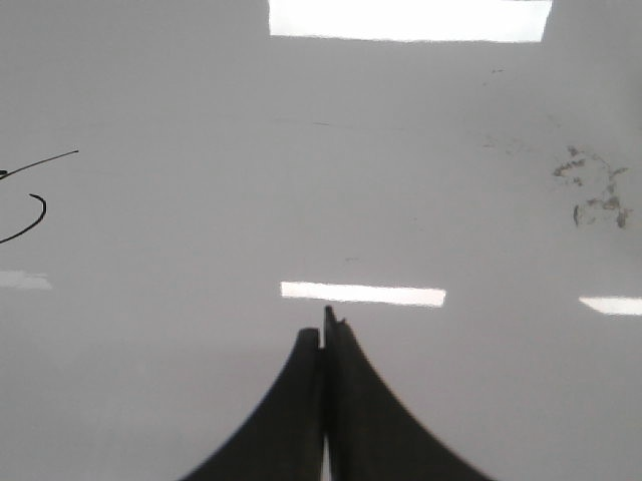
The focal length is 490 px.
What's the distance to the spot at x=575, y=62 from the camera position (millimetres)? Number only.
362
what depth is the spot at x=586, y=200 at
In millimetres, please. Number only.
345
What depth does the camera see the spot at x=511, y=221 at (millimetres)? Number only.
343
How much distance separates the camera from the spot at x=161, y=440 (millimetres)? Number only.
317
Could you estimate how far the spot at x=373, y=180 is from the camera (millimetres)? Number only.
348
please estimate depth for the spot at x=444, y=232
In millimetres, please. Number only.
341
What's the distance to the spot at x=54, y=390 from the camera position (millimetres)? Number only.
322
